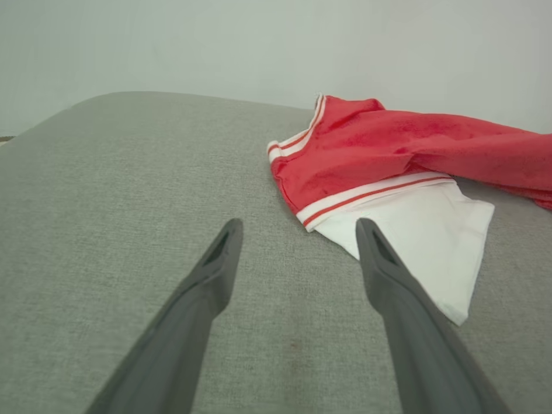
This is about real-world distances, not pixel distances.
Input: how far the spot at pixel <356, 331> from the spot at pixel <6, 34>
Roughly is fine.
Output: 800 mm
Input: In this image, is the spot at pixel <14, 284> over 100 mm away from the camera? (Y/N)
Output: Y
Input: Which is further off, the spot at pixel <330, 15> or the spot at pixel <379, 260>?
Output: the spot at pixel <330, 15>
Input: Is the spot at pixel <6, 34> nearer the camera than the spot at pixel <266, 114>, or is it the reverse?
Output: the spot at pixel <266, 114>
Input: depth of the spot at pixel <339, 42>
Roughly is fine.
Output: 521 mm
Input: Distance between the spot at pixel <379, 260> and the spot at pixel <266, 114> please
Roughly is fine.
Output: 324 mm
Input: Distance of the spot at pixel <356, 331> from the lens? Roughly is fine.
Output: 154 mm
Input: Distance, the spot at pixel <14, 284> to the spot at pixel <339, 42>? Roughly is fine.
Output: 569 mm
